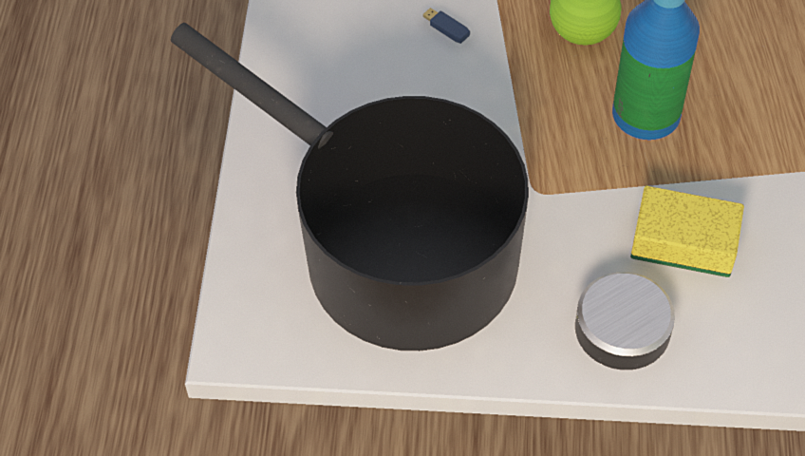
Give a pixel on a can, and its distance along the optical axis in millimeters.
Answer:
[624, 321], 1329 millimeters

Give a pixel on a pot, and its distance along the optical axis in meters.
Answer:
(399, 210), 1.435 meters

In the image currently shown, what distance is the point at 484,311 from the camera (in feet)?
4.397

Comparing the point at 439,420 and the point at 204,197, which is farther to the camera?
the point at 204,197

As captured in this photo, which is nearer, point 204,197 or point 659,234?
point 659,234

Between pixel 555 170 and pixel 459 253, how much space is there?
0.134 m

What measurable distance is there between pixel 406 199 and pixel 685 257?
26.4 centimetres

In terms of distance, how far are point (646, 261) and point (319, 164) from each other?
1.026ft

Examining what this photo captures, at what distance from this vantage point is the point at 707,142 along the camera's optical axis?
1.478 m

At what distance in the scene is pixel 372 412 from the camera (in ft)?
6.677

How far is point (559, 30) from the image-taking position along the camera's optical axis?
1525 millimetres

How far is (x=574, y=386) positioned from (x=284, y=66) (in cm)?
45.3

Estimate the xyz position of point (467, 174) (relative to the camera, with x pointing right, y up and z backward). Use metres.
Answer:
(0.061, 0.050, -1.434)

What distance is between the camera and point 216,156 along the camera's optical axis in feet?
7.469

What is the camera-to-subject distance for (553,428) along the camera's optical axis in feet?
6.620

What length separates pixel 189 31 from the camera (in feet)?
4.522

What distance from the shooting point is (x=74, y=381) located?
206.8 cm

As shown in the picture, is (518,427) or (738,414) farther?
(518,427)

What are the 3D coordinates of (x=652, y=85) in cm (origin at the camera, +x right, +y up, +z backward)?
(23.1, 13.2, -141.3)
